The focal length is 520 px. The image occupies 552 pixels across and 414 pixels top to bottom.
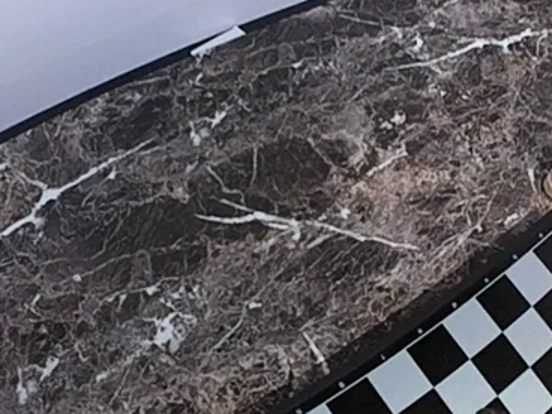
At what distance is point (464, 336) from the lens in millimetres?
324

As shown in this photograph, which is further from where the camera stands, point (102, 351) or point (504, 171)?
point (504, 171)

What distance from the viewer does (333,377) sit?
31.5cm

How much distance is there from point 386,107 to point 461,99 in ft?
0.246

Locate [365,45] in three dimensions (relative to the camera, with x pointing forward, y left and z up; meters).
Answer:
(0.490, -0.090, 0.159)

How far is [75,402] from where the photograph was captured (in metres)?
0.322

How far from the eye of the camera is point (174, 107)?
0.455 m

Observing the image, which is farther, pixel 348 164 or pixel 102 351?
pixel 348 164

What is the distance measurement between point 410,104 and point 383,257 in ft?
0.512

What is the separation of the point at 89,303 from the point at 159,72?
0.237 m

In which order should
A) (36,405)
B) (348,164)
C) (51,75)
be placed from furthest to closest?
1. (51,75)
2. (348,164)
3. (36,405)

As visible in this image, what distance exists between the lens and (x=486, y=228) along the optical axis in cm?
38.4

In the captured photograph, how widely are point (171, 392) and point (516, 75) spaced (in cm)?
42.6

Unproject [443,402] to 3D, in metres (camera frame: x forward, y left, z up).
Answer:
(0.302, -0.107, -0.125)

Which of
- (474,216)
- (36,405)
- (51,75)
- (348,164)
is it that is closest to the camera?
(36,405)

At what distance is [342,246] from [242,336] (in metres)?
0.100

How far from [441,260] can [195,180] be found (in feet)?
0.666

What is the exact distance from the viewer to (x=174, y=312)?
1.169ft

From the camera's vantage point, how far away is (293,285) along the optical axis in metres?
0.366

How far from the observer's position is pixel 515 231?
38.2 cm

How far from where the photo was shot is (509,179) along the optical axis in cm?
40.7

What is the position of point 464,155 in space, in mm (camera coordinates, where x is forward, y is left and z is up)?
(421, -162, 43)

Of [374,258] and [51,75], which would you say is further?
[51,75]
